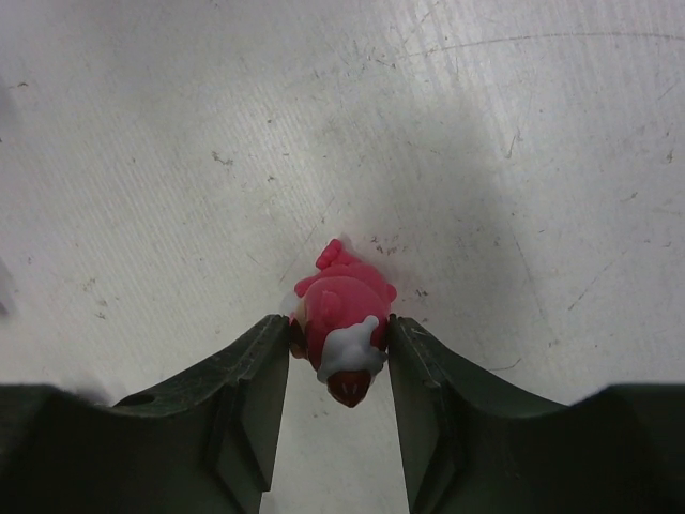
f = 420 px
The camera depth at the spot at pixel column 436, row 492 is 8 cm.
The camera depth at the spot at pixel column 303, row 163 is 17 cm.
The camera depth at the spot at pixel column 123, row 273 is 21 cm.
The camera depth at the spot at pixel column 683, row 304 is 16 cm.
The camera depth at the spot at pixel column 389, row 437 is 20 cm.
The camera depth at the spot at pixel column 567, row 338 is 17 cm.
